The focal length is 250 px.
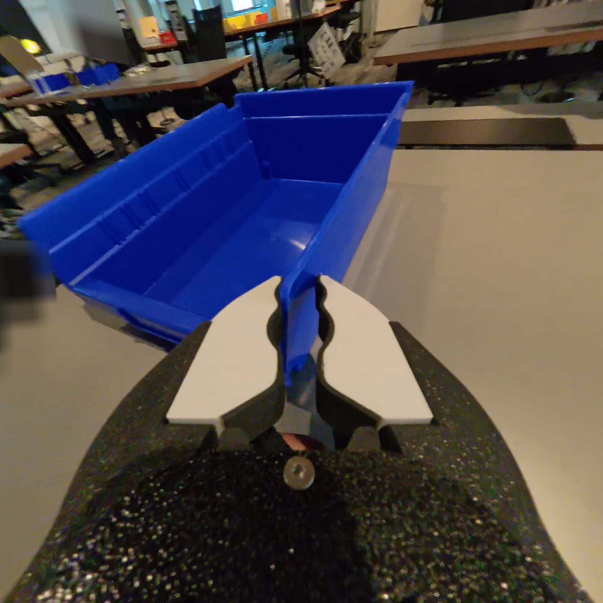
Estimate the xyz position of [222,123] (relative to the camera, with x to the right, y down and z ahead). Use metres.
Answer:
(-0.095, -0.214, 0.304)

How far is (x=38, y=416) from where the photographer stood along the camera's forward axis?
192mm

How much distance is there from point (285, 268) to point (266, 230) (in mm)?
71

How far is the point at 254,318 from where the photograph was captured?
0.097 m

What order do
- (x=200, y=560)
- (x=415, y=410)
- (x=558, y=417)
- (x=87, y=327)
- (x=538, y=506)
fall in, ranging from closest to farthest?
(x=200, y=560), (x=415, y=410), (x=538, y=506), (x=558, y=417), (x=87, y=327)

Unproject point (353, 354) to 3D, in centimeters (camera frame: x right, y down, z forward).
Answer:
(1.7, 1.7, 8.2)

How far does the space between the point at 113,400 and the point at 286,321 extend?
165 millimetres

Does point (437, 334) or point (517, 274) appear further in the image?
point (517, 274)

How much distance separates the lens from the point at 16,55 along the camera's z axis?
2099mm

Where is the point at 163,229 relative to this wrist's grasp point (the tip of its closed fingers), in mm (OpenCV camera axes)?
(-143, -65, 118)

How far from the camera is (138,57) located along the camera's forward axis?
2.735 metres

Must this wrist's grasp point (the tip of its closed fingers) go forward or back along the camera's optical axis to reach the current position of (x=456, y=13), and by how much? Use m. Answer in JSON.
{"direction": "forward", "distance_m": 1.796}

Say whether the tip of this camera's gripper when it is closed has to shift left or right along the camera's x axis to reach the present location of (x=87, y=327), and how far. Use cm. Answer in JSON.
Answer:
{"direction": "left", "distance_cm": 20.6}

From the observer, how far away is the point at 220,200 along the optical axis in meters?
0.320

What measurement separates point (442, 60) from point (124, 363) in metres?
1.922

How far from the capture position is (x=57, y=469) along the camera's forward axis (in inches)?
6.51

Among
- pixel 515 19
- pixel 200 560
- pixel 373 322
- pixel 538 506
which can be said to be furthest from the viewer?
pixel 515 19

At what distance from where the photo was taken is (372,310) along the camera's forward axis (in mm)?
103

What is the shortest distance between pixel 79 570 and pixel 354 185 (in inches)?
6.69

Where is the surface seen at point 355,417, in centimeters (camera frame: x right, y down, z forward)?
(1.4, 3.1, 6.7)

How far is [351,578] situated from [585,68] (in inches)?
73.81

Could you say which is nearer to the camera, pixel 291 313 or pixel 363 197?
pixel 291 313

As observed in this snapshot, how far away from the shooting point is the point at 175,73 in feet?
6.407

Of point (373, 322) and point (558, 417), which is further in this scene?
point (558, 417)

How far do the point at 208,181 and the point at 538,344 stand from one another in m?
0.345

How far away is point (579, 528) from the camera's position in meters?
0.117

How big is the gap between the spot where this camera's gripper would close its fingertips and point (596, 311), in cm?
21.4
